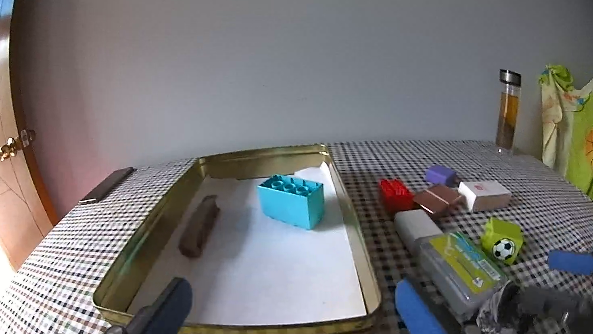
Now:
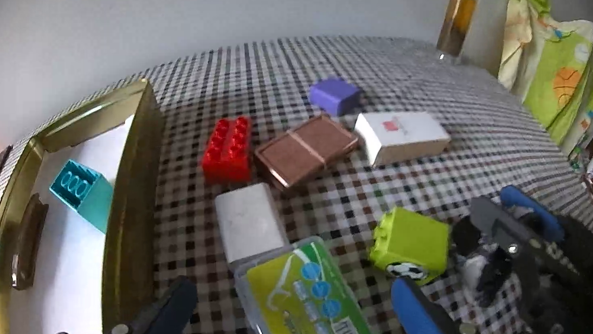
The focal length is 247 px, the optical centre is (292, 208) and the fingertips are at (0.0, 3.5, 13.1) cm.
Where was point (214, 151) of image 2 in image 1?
[389, 190]
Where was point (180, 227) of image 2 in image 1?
[367, 233]
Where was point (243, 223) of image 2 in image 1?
[417, 223]
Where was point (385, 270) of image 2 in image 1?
[491, 252]
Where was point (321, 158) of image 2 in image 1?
[446, 202]
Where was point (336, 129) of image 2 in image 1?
[449, 190]
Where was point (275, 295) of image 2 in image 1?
[447, 249]
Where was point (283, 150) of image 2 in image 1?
[425, 197]
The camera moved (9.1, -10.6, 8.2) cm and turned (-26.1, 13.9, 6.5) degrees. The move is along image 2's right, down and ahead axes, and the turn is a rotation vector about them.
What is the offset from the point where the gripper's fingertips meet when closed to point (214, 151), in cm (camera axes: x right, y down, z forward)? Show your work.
Same point in image 1: (389, 190)
Lens distortion: too large to triangulate
Estimated depth ≈ 15.2 cm
Right of the camera ≈ -5.1 cm
Down from the camera ≈ -3.7 cm
From the fingertips = (right, down, depth) − fingertips = (-5.1, -3.7, 15.2) − (0.0, 3.5, 13.1) = (-5.1, -7.2, 2.1) cm
Between the fingers? no
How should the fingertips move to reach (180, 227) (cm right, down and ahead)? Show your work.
Same point in image 1: (367, 233)
Lens distortion: too large to triangulate
Estimated depth ≈ 16.0 cm
Right of the camera ≈ -7.9 cm
Down from the camera ≈ 1.3 cm
From the fingertips = (right, down, depth) − fingertips = (-7.9, 1.3, 16.0) − (0.0, 3.5, 13.1) = (-7.9, -2.2, 2.9) cm
Between the fingers? no
